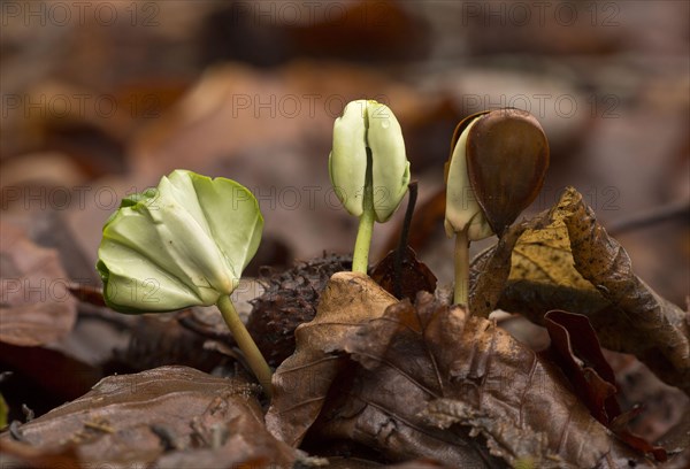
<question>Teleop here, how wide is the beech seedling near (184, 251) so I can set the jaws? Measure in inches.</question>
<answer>Just about 0.9 in.</answer>
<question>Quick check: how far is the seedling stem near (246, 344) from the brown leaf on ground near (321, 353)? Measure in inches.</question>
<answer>Roughly 0.5 in.</answer>
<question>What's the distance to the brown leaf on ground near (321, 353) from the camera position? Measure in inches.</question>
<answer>That's 7.8 in.</answer>
